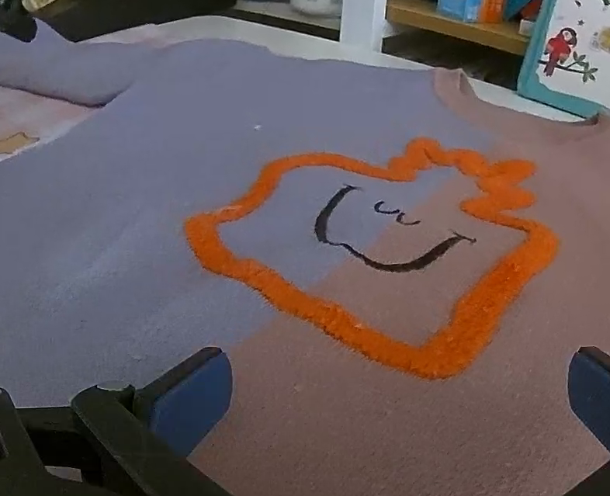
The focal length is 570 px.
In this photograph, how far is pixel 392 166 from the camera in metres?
0.304

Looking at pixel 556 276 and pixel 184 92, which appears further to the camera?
pixel 184 92

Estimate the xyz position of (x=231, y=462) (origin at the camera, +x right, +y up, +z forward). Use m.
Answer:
(-0.021, -0.058, 0.150)

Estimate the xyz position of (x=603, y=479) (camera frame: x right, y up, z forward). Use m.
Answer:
(0.035, -0.029, 0.060)

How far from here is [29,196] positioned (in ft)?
0.846

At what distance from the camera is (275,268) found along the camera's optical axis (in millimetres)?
222

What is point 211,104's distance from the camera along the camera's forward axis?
0.364 meters

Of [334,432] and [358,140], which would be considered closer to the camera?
[334,432]

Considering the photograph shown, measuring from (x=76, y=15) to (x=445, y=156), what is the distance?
415mm

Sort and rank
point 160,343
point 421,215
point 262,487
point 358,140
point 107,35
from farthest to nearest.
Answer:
point 107,35, point 358,140, point 421,215, point 160,343, point 262,487

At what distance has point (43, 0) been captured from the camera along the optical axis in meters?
0.535

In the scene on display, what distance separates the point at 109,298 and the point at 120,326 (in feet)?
0.052

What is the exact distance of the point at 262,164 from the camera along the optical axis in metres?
0.298

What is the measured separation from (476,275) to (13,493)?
0.195 metres

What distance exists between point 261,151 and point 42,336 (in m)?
0.165

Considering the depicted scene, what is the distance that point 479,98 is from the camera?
0.438 meters

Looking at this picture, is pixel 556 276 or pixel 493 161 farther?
pixel 493 161

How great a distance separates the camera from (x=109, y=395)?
9.0cm

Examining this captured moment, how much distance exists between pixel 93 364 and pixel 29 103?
0.293 m

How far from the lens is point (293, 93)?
1.284 feet

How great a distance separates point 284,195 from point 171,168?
0.212ft

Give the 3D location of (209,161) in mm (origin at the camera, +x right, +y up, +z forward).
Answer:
(-50, 44, 297)

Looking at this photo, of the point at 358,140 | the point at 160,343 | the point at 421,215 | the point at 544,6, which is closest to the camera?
the point at 160,343
